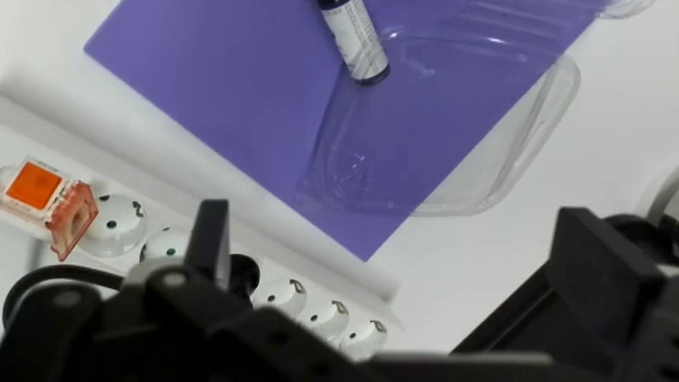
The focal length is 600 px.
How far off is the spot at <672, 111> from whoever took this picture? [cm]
around 53.4 cm
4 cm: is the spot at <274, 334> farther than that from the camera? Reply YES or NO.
YES
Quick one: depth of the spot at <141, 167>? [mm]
around 353 mm
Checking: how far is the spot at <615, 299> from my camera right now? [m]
around 0.139 m
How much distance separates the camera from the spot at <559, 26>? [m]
around 0.437 m
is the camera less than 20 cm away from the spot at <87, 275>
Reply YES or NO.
NO
